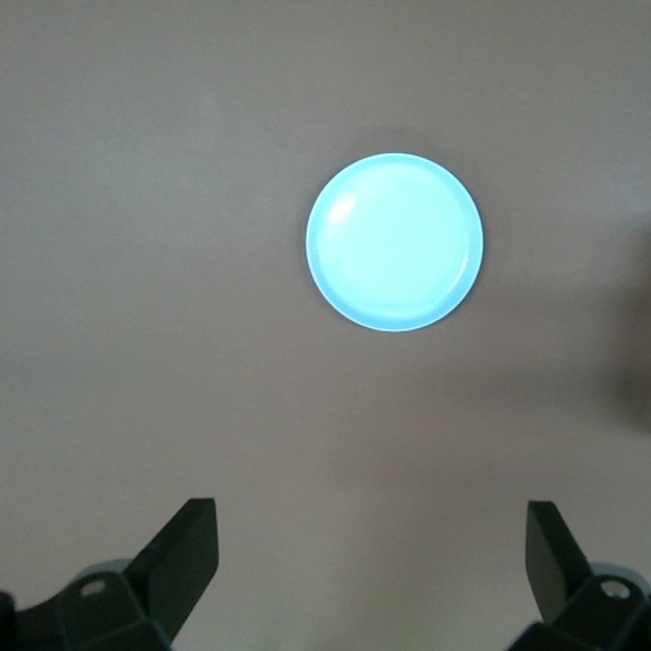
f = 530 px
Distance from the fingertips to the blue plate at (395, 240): 0.43 m.
